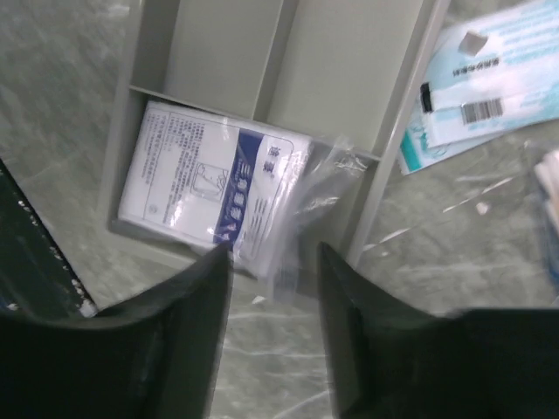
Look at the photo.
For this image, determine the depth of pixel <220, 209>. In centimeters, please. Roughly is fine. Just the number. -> 19
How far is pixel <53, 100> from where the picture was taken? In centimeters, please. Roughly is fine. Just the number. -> 22
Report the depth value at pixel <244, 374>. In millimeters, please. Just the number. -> 237
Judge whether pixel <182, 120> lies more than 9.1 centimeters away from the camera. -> Yes
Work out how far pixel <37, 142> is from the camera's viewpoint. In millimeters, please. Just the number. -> 223
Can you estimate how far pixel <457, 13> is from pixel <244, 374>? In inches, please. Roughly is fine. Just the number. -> 10
